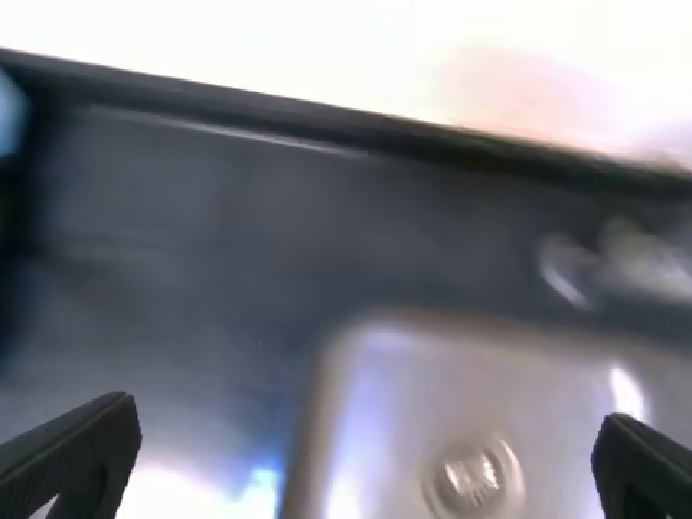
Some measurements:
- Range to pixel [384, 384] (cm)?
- Around 39.0 cm.
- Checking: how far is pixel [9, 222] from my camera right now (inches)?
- 15.5 in.
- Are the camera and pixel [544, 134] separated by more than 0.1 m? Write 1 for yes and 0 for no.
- 1
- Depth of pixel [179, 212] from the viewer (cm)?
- It's roughly 40.5 cm from the lens.
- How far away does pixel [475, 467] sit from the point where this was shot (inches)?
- Its depth is about 15.0 in.
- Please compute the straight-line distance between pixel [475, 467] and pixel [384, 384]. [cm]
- approx 10.1 cm
